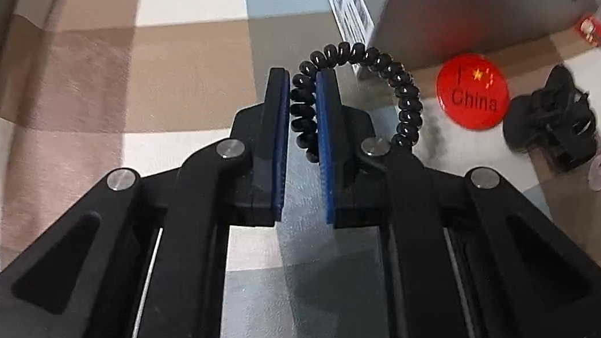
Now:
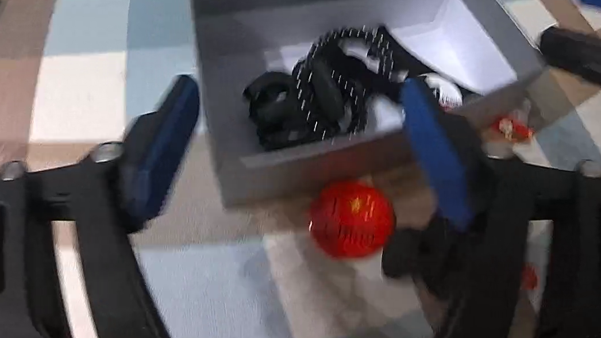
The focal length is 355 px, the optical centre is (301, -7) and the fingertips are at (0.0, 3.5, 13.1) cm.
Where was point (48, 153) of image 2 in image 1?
[158, 36]
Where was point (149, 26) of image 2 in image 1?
out of view
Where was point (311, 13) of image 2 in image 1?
out of view
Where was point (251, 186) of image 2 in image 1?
[397, 26]
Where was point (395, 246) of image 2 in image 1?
[512, 116]
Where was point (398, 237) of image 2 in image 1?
[514, 107]
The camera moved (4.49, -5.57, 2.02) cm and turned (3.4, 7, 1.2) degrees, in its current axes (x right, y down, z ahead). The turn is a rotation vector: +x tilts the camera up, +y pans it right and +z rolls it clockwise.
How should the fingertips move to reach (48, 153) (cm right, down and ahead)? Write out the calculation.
In image 1: (158, 36)
Lens distortion: too large to triangulate
Estimated depth ≈ 14.7 cm
Right of the camera ≈ -14.3 cm
Down from the camera ≈ 9.1 cm
From the fingertips = (right, down, depth) − fingertips = (-14.3, 9.1, 14.7) − (0.0, 3.5, 13.1) = (-14.3, 5.6, 1.6) cm
Would closing now pinch that exact spot? no
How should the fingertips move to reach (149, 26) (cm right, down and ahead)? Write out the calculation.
In image 1: out of view, so can't triangulate
Estimated depth ≈ 23.0 cm
Right of the camera ≈ -10.6 cm
Down from the camera ≈ 2.3 cm
From the fingertips = (right, down, depth) − fingertips = (-10.6, 2.3, 23.0) − (0.0, 3.5, 13.1) = (-10.6, -1.2, 9.9) cm
Would closing now pinch that exact spot? no
